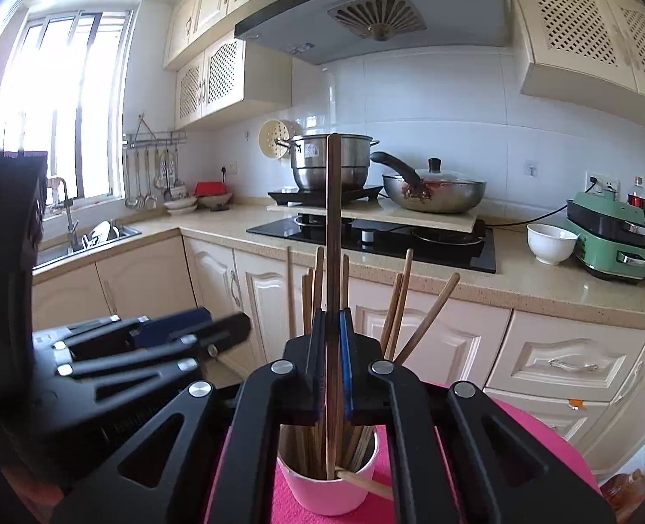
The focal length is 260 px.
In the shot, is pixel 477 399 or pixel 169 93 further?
pixel 169 93

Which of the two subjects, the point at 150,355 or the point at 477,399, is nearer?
the point at 477,399

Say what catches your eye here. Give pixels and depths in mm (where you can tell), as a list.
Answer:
- green appliance (610, 238)
- cup (327, 487)
- kitchen counter (545, 281): 400 mm
- white bowl (550, 242): 440 mm

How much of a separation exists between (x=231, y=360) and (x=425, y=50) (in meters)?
1.616

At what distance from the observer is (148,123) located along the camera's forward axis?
1176 mm

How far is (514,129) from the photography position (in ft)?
2.190

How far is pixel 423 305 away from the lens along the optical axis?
20.03 inches

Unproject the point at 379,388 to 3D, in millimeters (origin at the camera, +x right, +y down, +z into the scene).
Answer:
(17, 40, 75)

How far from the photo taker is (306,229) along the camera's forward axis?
2.772 ft

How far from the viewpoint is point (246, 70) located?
0.901 metres

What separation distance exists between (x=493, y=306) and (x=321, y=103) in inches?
43.82

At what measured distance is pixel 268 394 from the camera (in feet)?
0.225

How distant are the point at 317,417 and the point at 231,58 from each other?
54.17 inches

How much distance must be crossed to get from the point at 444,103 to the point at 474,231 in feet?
1.676

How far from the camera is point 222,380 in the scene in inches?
46.51

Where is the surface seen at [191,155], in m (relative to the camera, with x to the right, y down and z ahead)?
(-0.865, -0.685, 1.481)

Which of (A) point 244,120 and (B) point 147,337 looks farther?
(A) point 244,120

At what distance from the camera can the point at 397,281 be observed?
0.178 meters
